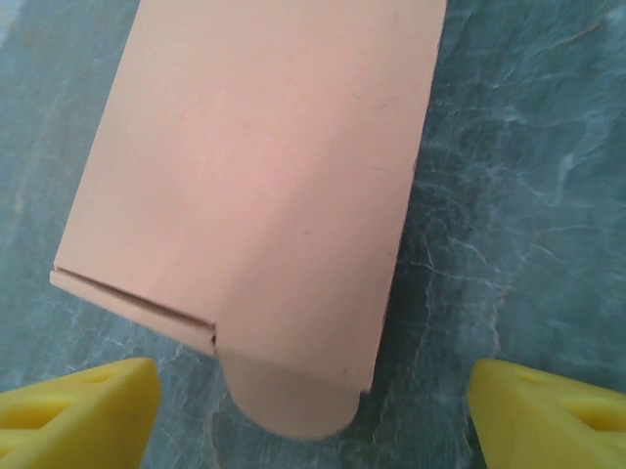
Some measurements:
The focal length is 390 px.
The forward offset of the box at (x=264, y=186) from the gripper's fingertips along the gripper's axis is 3.1 centimetres.
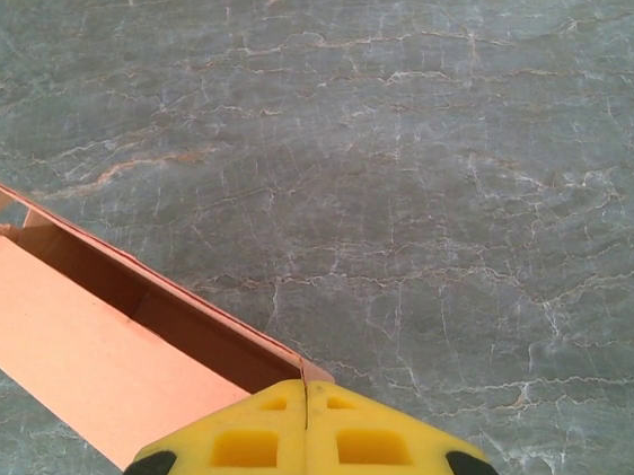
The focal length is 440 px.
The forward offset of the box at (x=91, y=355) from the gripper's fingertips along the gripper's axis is 4.5 centimetres.
